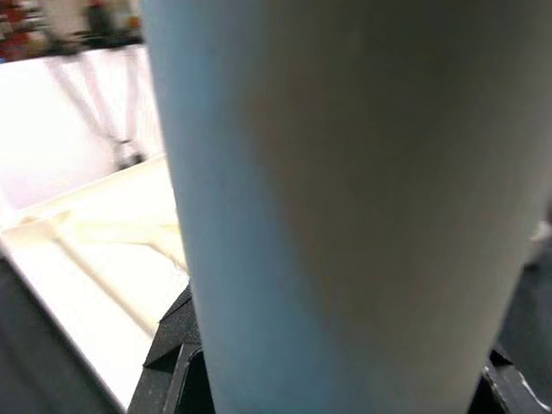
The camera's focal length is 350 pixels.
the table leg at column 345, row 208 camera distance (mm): 44
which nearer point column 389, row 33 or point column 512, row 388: point column 389, row 33
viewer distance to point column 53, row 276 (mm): 284
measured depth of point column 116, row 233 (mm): 347
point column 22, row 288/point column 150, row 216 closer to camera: point column 22, row 288
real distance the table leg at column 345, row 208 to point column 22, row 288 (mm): 334
